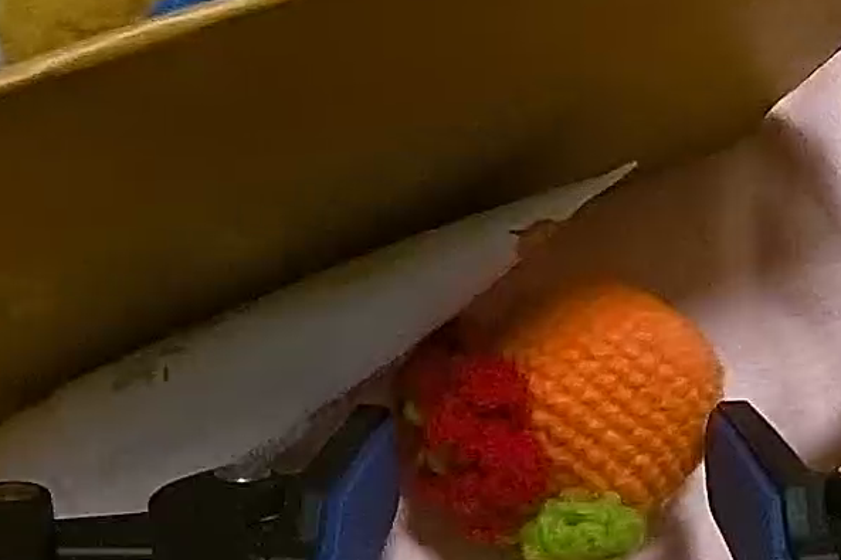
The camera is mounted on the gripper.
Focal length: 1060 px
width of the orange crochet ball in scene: 1.2 inches
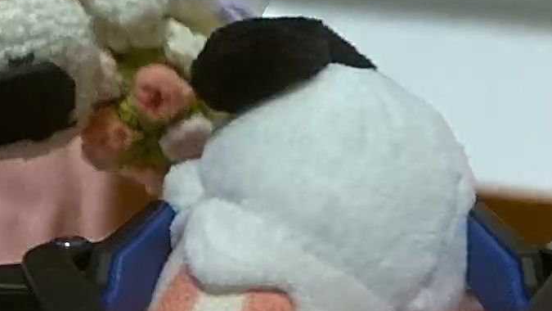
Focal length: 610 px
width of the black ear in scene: 0.6 inches
